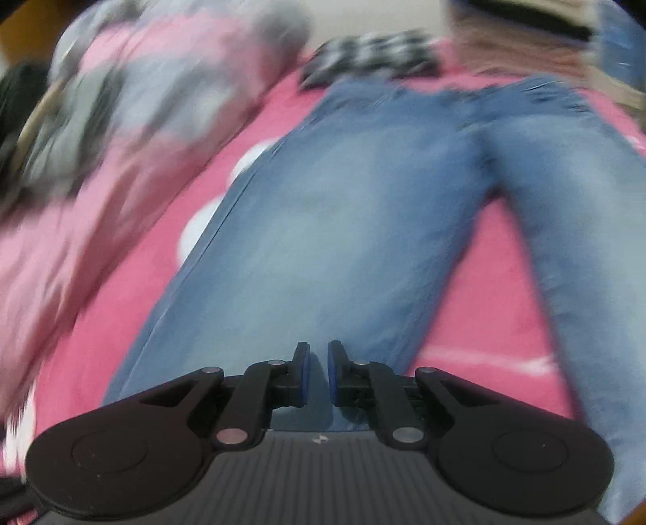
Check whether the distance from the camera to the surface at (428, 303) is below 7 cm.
No

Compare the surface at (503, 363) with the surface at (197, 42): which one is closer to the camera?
surface at (503, 363)

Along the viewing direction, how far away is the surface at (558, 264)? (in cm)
13.1

